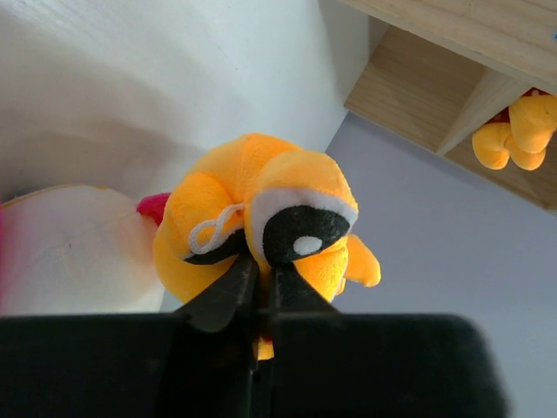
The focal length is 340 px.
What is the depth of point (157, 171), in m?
0.262
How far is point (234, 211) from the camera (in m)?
0.119
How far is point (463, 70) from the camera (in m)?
0.623
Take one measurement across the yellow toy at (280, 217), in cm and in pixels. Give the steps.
True size ≈ 6.9 cm
Opposite edges: (162, 219), (356, 216)
Size in pixels = √((356 − 162)² + (219 − 216)²) = 194 px
